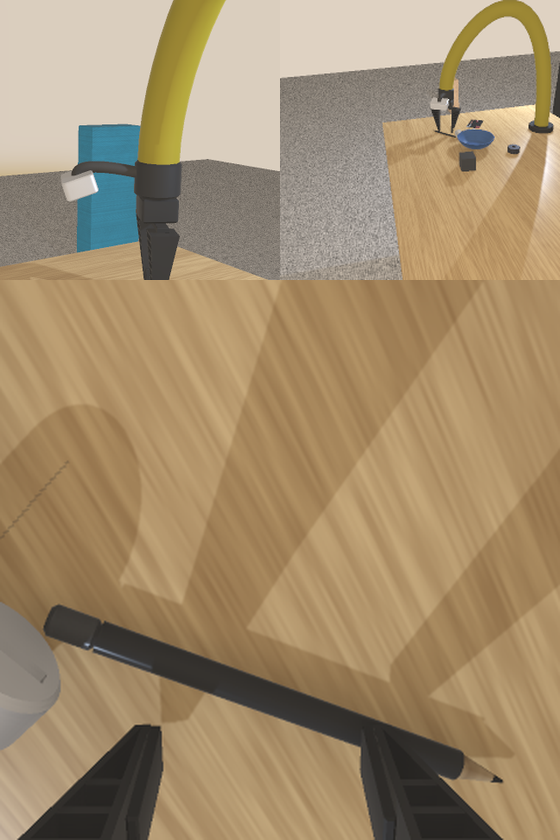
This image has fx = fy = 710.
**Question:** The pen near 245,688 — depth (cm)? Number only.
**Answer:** 15.3

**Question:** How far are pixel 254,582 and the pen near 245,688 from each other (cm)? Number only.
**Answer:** 2.3

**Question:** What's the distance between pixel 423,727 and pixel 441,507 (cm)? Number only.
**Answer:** 5.3

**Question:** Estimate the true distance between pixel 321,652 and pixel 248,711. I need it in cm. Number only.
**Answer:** 2.2

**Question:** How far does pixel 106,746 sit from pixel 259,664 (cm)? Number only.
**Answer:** 4.1

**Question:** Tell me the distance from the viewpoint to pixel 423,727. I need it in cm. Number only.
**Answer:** 16.6

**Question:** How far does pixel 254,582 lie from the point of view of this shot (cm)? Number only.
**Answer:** 15.2

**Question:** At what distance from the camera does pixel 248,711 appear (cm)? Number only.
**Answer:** 16.3

